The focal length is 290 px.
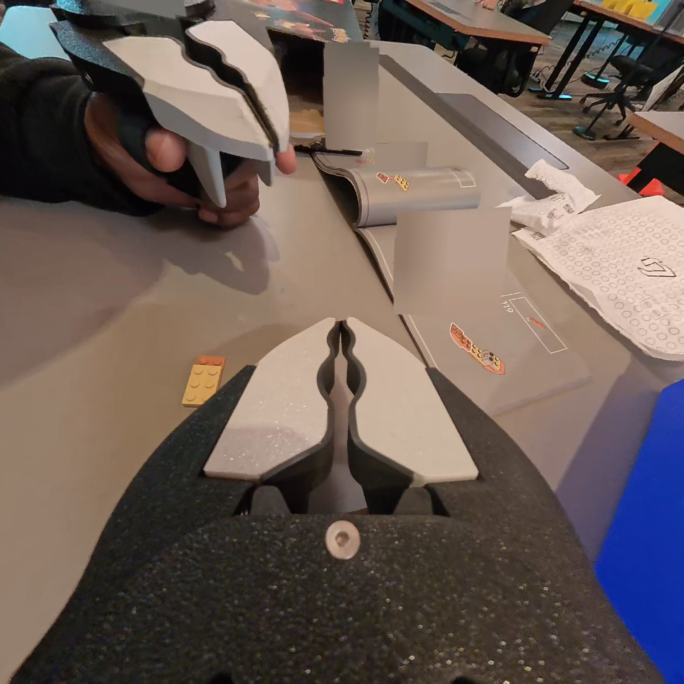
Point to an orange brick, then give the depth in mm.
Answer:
(202,381), 166 mm

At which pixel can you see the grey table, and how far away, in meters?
(111, 333), 0.179 meters

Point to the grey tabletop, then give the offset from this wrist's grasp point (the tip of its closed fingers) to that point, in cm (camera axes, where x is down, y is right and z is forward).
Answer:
(111,296), offset (-2.1, -15.5, 4.9)

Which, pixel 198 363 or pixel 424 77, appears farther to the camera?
pixel 424 77

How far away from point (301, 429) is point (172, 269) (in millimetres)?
196

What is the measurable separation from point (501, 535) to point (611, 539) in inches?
6.58

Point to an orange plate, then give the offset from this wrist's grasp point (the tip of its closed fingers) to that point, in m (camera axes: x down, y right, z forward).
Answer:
(211, 360), offset (0.021, -0.079, 0.031)

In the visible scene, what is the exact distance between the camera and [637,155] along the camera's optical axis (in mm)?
2973

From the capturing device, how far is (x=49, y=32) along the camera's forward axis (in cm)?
39.4

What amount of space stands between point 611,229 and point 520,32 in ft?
8.321

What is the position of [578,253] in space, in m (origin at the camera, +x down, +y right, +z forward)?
(-0.086, 0.230, 0.279)

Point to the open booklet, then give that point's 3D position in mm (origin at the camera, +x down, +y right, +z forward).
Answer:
(462, 351), at (7, 89, 210)

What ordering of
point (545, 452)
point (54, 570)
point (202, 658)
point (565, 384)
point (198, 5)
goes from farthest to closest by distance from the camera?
point (565, 384)
point (545, 452)
point (198, 5)
point (54, 570)
point (202, 658)

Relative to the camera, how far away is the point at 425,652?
1.52 inches

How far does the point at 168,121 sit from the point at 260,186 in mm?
175

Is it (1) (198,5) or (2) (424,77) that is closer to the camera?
(1) (198,5)

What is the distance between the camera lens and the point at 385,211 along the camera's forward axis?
0.837 feet

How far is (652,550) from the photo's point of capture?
0.425 ft

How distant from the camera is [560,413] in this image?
0.197 metres

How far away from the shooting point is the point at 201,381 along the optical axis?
16.5 centimetres

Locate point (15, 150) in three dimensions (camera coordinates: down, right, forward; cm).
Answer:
(-13.2, -22.6, 19.9)

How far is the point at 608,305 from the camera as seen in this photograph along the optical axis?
247 millimetres
